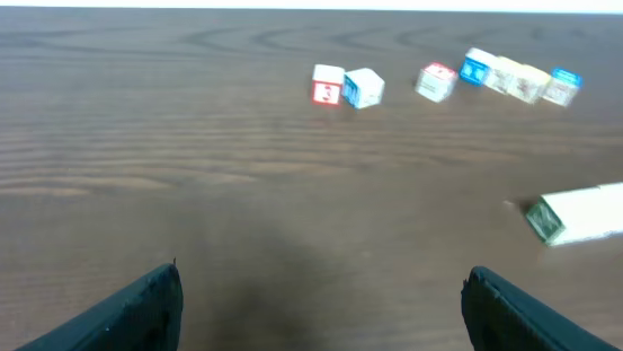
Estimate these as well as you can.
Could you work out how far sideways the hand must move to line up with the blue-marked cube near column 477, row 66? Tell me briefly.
Probably 0.19m to the right.

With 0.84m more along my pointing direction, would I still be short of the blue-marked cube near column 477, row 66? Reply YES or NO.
NO.

